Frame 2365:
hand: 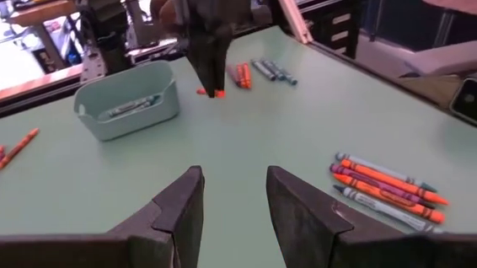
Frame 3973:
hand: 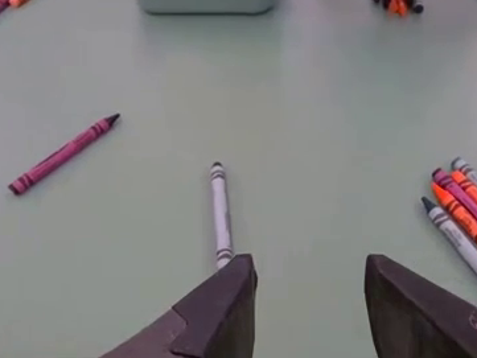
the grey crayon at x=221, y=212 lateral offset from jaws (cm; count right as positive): -4
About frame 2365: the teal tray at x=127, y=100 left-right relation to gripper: left
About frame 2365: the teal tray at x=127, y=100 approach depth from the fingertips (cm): 38
